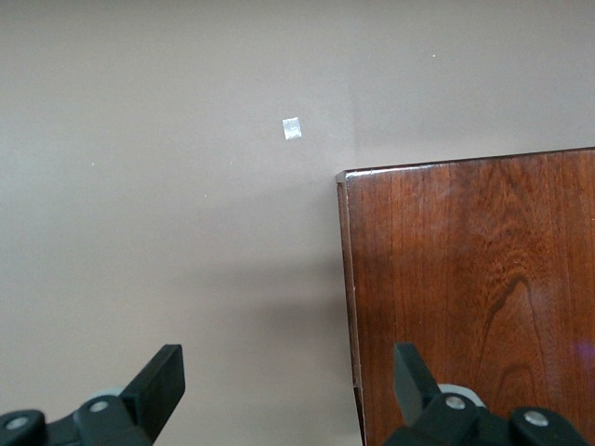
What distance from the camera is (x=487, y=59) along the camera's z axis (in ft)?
1.685

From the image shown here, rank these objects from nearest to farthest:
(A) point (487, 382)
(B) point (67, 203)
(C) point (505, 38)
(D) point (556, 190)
(D) point (556, 190) → (A) point (487, 382) → (C) point (505, 38) → (B) point (67, 203)

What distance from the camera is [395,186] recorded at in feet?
1.100

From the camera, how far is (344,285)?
56.1 centimetres

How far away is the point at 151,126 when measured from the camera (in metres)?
0.548

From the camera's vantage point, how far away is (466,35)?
1.677 feet

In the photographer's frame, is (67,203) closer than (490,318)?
No

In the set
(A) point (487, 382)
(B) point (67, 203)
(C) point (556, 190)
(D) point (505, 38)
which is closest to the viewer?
(C) point (556, 190)

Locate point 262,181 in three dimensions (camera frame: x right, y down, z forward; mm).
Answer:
(-58, -69, 550)

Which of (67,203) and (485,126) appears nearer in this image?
(485,126)

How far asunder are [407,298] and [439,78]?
348 millimetres

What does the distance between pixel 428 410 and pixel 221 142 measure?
1.645 feet

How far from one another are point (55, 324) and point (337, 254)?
0.483m

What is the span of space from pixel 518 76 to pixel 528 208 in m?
0.289

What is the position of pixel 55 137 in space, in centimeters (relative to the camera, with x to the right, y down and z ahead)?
(-38.3, -14.1, 55.7)

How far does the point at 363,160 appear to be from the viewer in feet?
1.769

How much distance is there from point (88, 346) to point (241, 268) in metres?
0.294

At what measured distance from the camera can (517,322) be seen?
1.128 ft

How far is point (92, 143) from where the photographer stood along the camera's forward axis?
21.88 inches

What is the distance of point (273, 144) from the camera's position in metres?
0.542

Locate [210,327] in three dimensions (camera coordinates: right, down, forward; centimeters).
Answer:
(-14.5, 16.2, 58.1)

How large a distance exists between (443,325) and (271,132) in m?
0.356
